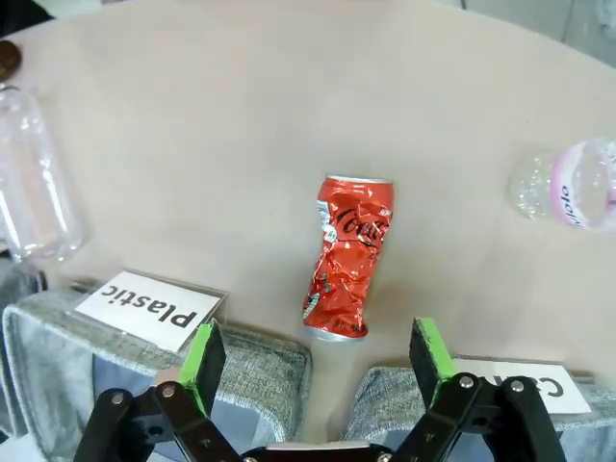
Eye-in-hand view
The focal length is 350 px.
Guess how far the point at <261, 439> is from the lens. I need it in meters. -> 0.297
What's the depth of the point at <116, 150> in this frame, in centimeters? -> 31.1
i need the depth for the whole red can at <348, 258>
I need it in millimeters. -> 252
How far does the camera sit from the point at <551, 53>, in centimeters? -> 23.9
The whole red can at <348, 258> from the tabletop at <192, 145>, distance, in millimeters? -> 173
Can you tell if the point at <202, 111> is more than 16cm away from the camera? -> Yes.
